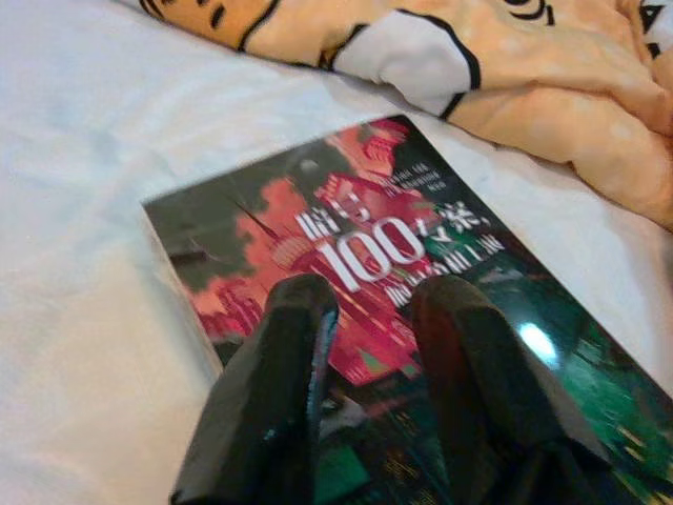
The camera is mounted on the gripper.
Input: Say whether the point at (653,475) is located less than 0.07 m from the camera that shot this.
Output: no
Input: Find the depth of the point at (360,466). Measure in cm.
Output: approx. 13.1 cm
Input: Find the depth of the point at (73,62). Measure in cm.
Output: approx. 25.8 cm
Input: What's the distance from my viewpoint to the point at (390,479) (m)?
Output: approx. 0.129 m
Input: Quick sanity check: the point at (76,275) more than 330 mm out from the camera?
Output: no
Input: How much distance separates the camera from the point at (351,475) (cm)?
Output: approx. 12.9 cm
